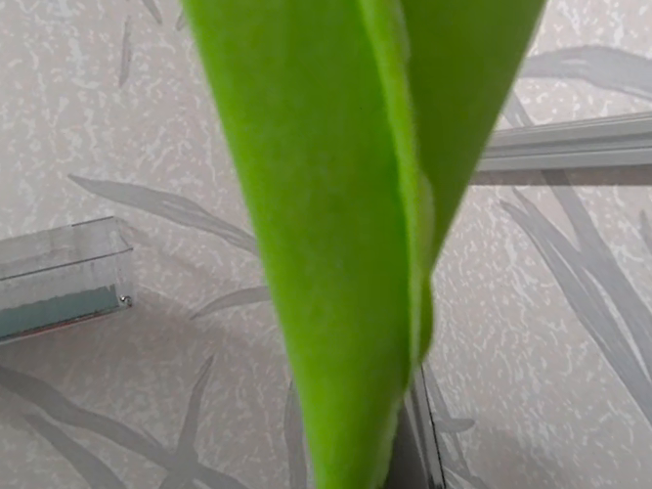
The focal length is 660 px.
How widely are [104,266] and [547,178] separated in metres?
0.406

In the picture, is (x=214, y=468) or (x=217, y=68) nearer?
(x=217, y=68)

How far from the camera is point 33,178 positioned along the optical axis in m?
0.692

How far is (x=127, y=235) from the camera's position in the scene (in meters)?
0.735

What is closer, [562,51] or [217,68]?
[217,68]

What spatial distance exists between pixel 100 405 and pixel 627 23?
620 mm

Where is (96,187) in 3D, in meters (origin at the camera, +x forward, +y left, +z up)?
(0.718, 0.249, 0.061)

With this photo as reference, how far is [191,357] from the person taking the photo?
2.533 ft

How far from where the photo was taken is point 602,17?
1.534 feet

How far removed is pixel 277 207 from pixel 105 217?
27.41 inches

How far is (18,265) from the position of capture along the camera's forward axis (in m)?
0.687

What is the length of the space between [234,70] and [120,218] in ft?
2.297

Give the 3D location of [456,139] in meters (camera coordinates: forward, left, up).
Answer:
(0.076, -0.015, 0.012)

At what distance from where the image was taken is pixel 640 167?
0.473 metres

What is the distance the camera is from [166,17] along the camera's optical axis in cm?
73.1

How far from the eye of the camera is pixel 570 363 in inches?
23.74

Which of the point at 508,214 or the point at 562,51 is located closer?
the point at 562,51

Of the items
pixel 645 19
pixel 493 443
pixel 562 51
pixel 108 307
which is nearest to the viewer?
pixel 645 19

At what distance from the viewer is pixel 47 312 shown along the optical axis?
624 mm

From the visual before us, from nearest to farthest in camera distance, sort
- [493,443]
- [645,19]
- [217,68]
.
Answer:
[217,68]
[645,19]
[493,443]

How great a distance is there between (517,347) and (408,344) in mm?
621

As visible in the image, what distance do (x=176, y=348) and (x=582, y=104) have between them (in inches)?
19.63

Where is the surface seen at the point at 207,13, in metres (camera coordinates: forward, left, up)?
(0.062, 0.011, 0.021)
